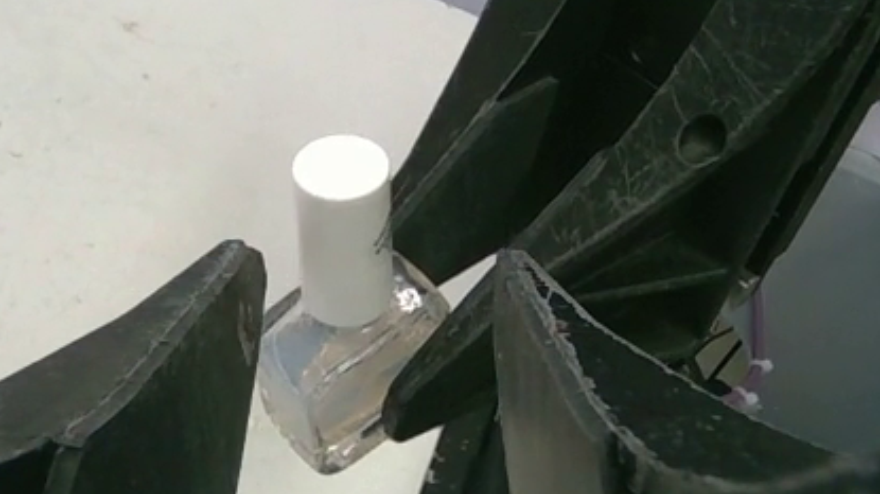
[request] how wide the white cap is?
[reply] 14 millimeters
[request] Estimate how far from the lens the white cap is.
[reply] 143 millimeters
[request] Where along the depth axis is the bottle, counting from the camera?
[reply] 159 millimeters
